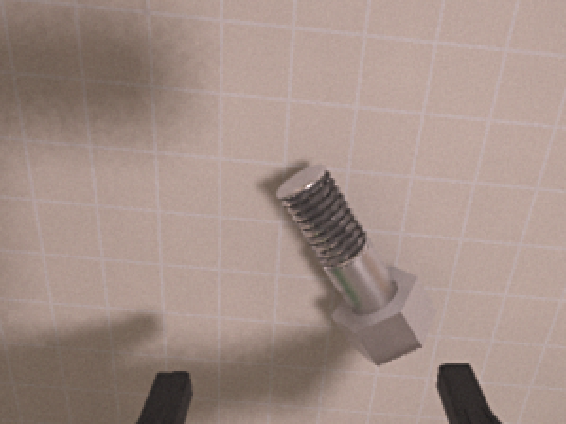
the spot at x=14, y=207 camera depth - 154 mm.
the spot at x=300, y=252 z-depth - 152 mm.
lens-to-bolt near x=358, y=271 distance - 130 mm.
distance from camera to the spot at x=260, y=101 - 134 mm.
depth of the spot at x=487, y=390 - 168 mm.
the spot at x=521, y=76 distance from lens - 124 mm.
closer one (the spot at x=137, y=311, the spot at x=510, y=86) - The spot at x=510, y=86.
